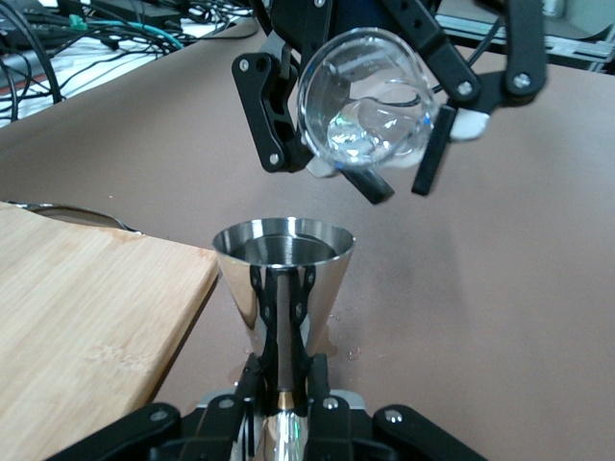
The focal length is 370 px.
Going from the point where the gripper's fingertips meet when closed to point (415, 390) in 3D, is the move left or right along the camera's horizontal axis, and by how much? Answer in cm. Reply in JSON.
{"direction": "right", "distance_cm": 7.2}

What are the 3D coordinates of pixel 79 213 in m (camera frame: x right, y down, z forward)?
(-0.184, -0.016, 0.294)

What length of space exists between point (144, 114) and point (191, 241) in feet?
0.822

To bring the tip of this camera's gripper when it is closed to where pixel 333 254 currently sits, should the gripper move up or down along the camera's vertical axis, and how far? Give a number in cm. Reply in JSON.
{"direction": "up", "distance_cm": 5.5}

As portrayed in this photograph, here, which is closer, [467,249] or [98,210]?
[98,210]

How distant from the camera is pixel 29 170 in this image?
1.096 feet

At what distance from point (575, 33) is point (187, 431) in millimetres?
2061

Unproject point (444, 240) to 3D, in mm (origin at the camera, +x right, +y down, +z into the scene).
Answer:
(120, 6, 333)

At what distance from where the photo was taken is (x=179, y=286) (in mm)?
235

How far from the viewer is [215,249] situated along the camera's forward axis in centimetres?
11.9

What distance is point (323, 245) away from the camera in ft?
0.449

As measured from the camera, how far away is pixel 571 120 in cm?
65.0

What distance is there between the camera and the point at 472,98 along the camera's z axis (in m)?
0.154

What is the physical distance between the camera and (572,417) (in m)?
0.216

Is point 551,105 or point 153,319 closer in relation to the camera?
point 153,319

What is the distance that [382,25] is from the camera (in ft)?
0.537

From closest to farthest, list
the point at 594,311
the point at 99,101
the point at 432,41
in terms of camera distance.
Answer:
the point at 432,41 → the point at 594,311 → the point at 99,101

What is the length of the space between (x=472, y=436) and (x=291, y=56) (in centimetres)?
22.7

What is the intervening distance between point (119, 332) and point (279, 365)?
12.8cm

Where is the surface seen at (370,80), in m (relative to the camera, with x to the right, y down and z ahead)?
(0.026, -0.068, 0.163)

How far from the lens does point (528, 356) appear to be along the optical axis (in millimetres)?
246

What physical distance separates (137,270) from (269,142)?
12.4 centimetres

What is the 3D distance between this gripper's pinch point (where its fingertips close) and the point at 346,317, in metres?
0.095

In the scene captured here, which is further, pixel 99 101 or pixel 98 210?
pixel 99 101

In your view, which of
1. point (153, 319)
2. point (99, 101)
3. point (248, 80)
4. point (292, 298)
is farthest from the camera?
point (99, 101)

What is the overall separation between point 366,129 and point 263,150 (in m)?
0.059

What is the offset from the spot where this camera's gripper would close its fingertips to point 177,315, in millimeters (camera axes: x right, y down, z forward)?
(-68, -14, 55)
